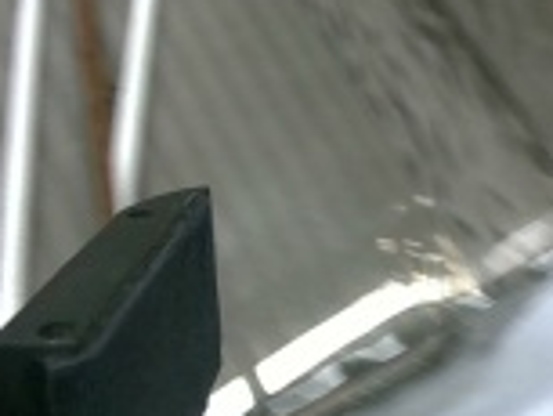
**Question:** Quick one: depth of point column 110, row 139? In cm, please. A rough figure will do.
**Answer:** Point column 110, row 139 sits about 26cm away.

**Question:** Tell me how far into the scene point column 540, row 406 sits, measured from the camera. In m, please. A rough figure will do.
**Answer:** Roughly 0.22m from the viewpoint.

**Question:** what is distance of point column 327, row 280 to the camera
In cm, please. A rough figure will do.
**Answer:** Approximately 24cm.

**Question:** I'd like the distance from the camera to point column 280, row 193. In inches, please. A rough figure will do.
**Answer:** It's 10in away.

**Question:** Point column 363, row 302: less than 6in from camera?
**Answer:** Nope

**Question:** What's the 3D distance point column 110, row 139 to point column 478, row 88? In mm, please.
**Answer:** Around 123mm.

